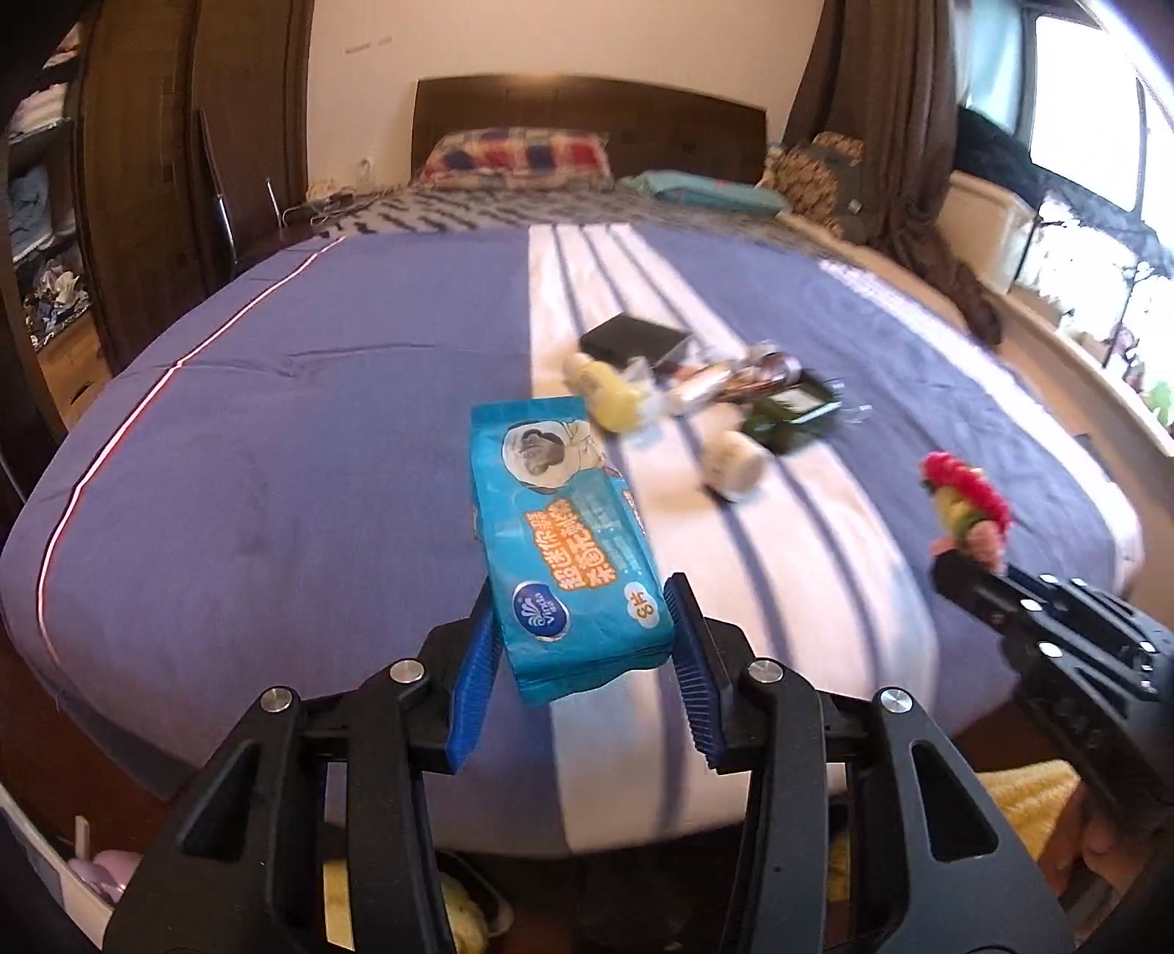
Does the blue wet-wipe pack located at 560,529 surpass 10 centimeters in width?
No
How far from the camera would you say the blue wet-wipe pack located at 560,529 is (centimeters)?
Roughly 12.3 centimeters
